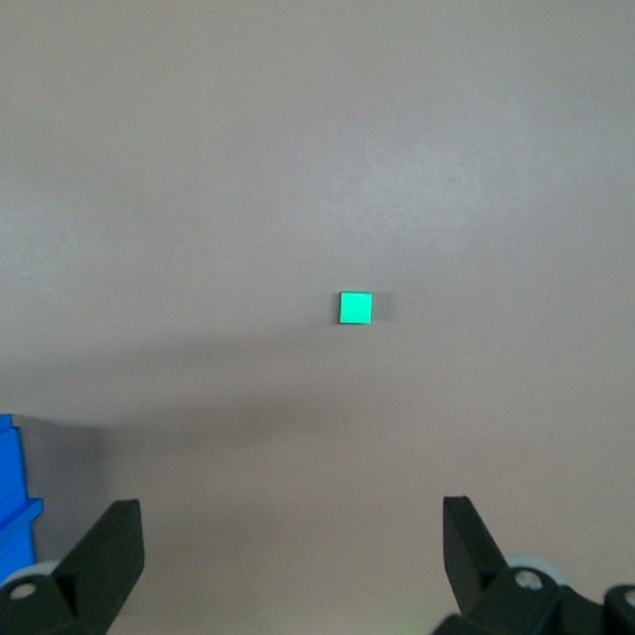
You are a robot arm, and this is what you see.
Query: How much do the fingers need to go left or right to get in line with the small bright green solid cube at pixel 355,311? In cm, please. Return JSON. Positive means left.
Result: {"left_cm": -4.7}
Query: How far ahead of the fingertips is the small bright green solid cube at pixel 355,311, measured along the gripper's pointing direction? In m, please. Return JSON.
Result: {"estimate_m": 0.434}
